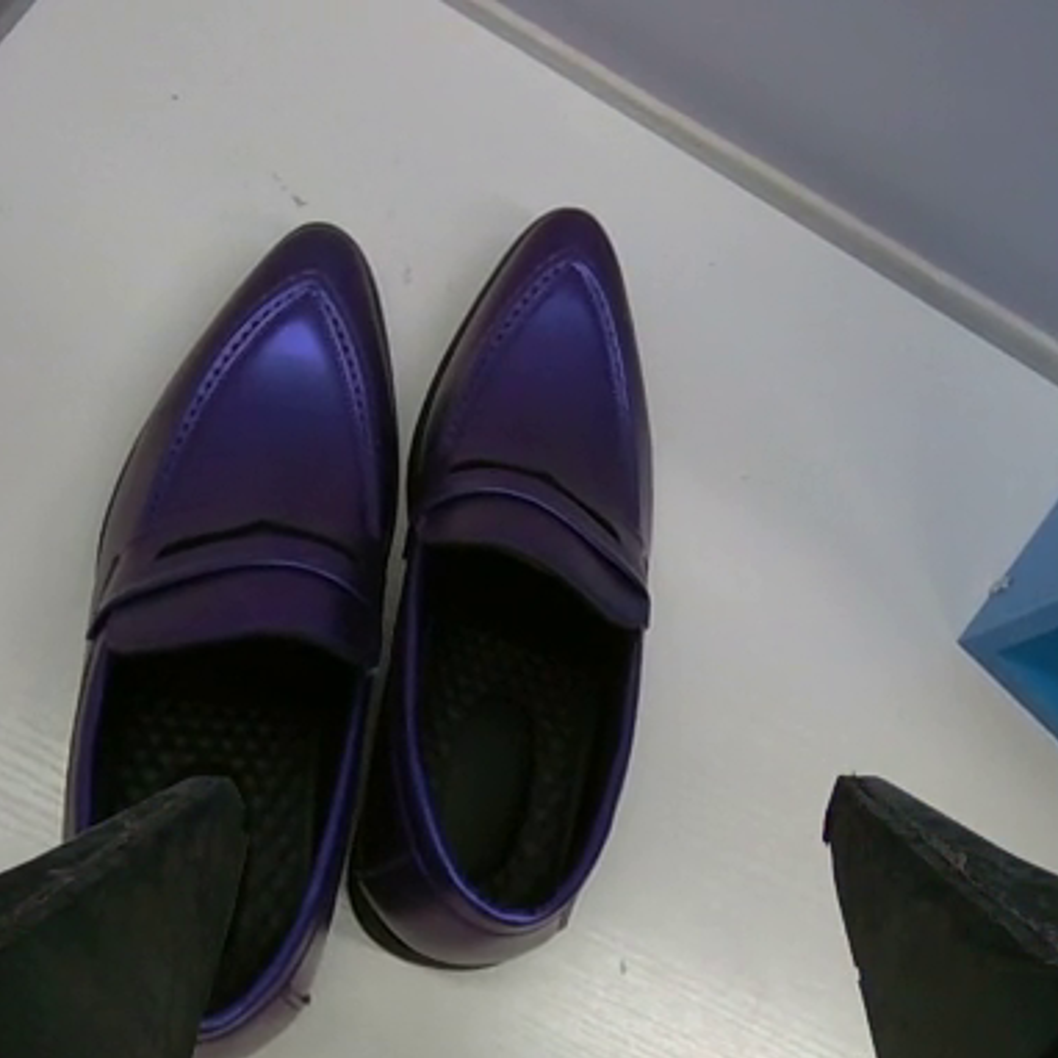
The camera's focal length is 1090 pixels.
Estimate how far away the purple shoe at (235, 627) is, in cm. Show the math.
True size ≈ 8.9 cm
Edges: (91, 608), (377, 647)
Apparent size = √((377 − 91)² + (647 − 608)²) = 289 px
Distance from the camera = focal length × true size / apparent size = 1090 × 8.9 / 289 = 33.6 cm
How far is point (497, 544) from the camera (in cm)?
34.1
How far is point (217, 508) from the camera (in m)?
0.343
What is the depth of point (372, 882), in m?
0.341
